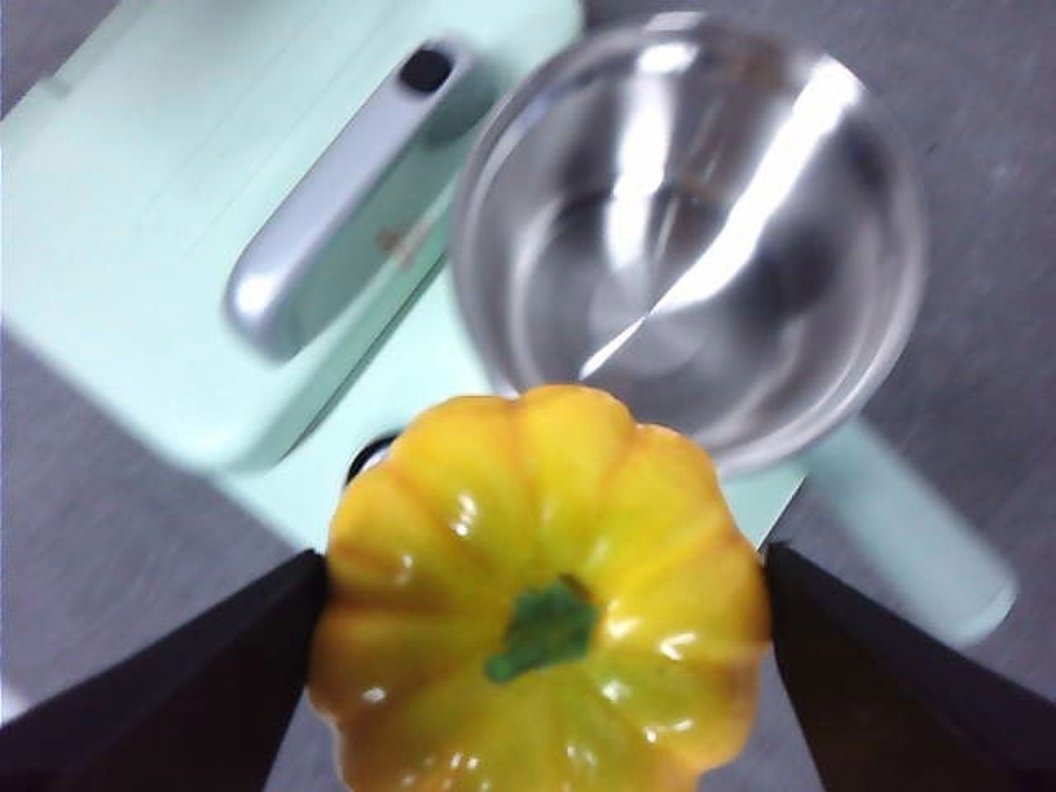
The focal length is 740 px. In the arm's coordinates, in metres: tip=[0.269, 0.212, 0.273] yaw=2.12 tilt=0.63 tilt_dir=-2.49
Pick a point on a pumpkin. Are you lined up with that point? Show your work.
Pumpkin: at (540, 563)
Spot straight below the gripper: (547, 572)
Offset right in the image ~ 0.001 m
Offset up in the image ~ 0.001 m
Image right, in the arm's axes = (cos(yaw), sin(yaw)) = (cos(2.12), sin(2.12)) = (-0.522, 0.853)
Image up, in the arm's axes = (-sin(yaw), cos(yaw)) = (-0.853, -0.522)
Move = offset right * image right + offset up * image up = 0.001 * (-0.522, 0.853) + 0.001 * (-0.853, -0.522) = (-0.001, 0.000) m
Goal = tip + move = (0.269, 0.212) + (-0.001, 0.000) = (0.268, 0.212) m
Distance to move = sqrt((-0.001)**2 + 0.000**2) = 0.001 m
Lined up (within 0.02 m)? 0.001 < 0.02, so yes
